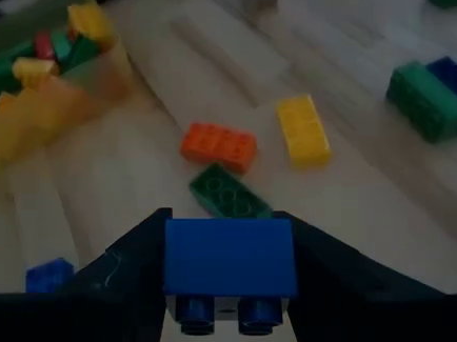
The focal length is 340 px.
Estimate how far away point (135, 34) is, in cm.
45.9
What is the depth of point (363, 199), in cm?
26.4
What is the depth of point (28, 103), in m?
0.34
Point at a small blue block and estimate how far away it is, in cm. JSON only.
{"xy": [47, 276], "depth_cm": 26.8}
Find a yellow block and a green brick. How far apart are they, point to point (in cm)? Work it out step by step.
Yellow block: pixel (308, 142), depth ≈ 28.0 cm
Green brick: pixel (426, 102), depth ≈ 26.4 cm
Difference across the image ≈ 9.3 cm
Depth difference = 28.0 − 26.4 = 1.6 cm
Distance = √(difference across the image² + depth difference²) = √(9.3² + 1.6²) = 9.4 cm
